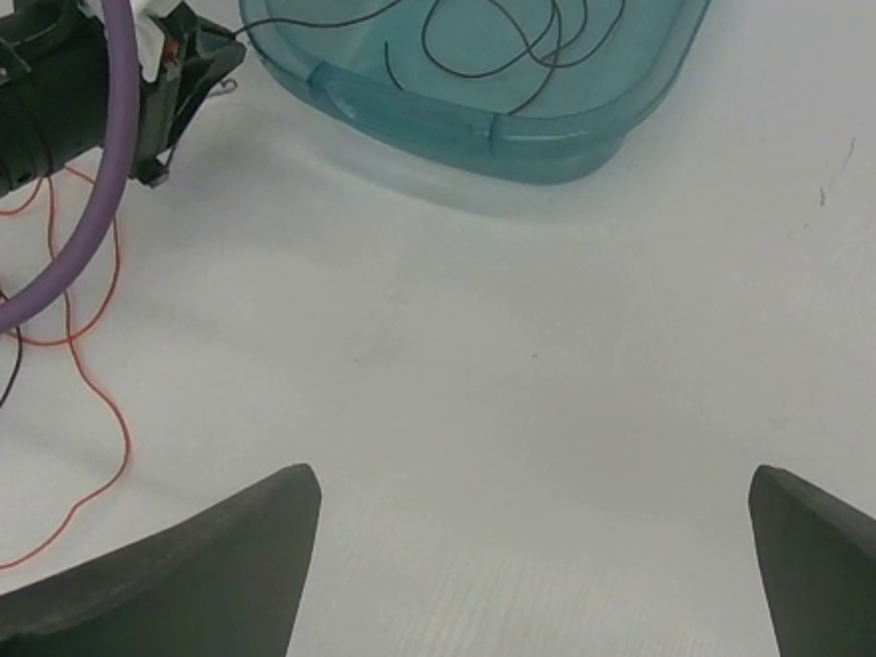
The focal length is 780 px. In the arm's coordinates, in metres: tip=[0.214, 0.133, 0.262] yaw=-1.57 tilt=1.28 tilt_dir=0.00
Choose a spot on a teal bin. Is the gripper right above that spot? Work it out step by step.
Teal bin: pixel (497, 42)
Going straight down, the gripper lands at: (544, 634)
Error right in the picture ≈ -0.027 m
Error up in the picture ≈ 0.372 m
Picture right, in the arm's axes = (cos(yaw), sin(yaw)) = (cos(-1.57), sin(-1.57)) = (0.001, -1.000)
Picture up, in the arm's axes = (-sin(yaw), cos(yaw)) = (1.000, 0.001)
Move = error right × picture right + error up × picture up = -0.027 × (0.001, -1.000) + 0.372 × (1.000, 0.001) = (0.372, 0.027) m
Target = tip + move = (0.214, 0.133) + (0.372, 0.027) = (0.586, 0.160) m
Distance to move = √(0.372² + 0.027²) = 0.373 m
Lined up (within 0.02 m)? 0.373 ≥ 0.02, so no
